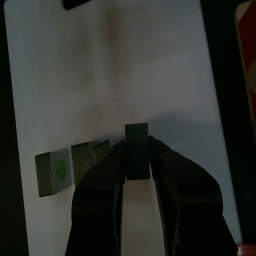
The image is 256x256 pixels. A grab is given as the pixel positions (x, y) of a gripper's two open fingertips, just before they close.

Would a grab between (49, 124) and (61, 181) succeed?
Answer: No

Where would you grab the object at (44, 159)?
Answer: [[43, 142], [72, 201]]

